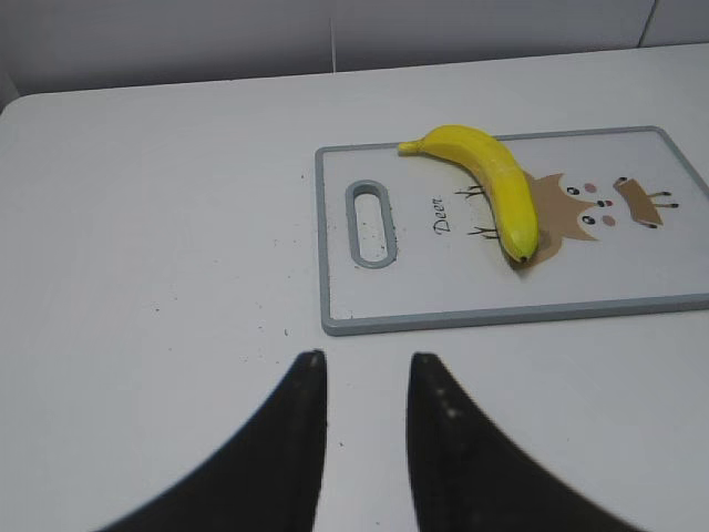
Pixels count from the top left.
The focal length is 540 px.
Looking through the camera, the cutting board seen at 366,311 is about 42.1 cm away.
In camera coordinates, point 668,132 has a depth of 57.0 cm.
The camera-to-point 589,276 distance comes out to 44.1 cm.
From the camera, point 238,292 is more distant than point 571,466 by 9.8 cm.
